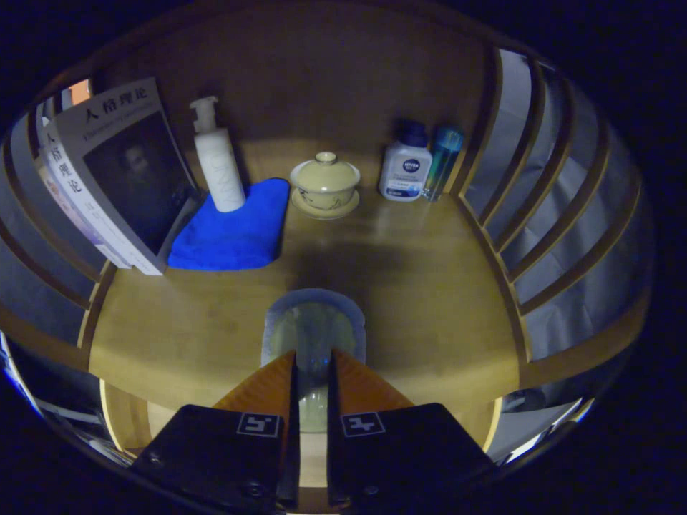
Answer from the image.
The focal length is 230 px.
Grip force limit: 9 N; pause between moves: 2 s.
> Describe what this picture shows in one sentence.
A fisheye view shows a two-fingered gripper over a wooden surface holding books, bottles, a folded cloth, a lidded bowl-like cup and a clear container.
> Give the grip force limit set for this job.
The grip force limit is 9 N.
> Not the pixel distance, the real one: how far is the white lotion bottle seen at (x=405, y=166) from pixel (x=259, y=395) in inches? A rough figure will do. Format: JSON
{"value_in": 12}
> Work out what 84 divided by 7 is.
84 divided by 7 is 12.
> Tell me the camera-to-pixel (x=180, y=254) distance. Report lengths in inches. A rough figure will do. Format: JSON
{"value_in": 9}
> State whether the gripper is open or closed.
The gripper is open slightly, with a narrow gap between its fingers.
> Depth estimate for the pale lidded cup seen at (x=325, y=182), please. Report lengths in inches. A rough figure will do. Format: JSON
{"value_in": 9}
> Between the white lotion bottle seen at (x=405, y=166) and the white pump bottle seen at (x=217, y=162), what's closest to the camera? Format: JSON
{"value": "white pump bottle"}
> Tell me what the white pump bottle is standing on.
The white pump bottle is standing on the blue cloth.
